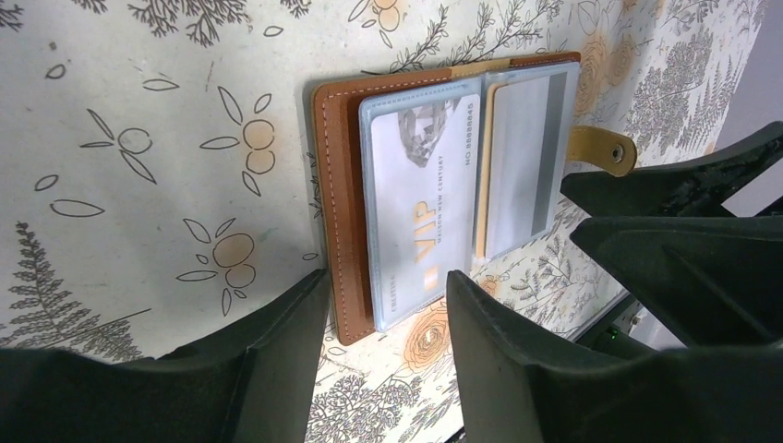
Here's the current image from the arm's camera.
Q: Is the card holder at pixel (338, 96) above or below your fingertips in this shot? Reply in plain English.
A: In the shot, the card holder at pixel (338, 96) is above the fingertips.
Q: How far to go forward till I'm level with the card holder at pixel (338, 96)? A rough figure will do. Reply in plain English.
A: The forward offset of the card holder at pixel (338, 96) from the gripper's fingertips along the gripper's pointing direction is 3 cm.
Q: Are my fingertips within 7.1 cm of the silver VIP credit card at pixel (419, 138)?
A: yep
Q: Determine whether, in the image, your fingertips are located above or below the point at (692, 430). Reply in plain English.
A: In the image, the fingertips are above the point at (692, 430).
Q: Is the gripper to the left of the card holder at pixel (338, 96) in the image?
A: nope
